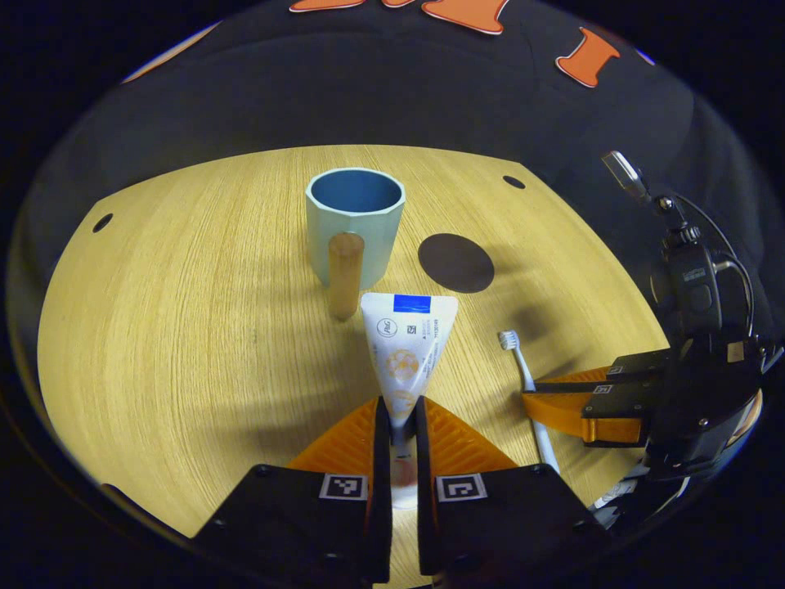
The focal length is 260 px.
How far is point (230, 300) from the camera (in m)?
0.226
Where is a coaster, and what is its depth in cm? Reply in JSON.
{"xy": [456, 263], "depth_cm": 31.4}
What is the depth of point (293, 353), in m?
0.211
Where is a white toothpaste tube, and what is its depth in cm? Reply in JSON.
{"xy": [404, 352], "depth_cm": 13.8}
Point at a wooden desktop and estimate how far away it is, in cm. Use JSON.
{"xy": [190, 327], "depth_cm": 19.9}
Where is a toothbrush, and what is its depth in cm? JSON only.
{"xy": [525, 376], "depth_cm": 23.5}
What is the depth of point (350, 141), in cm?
46.9
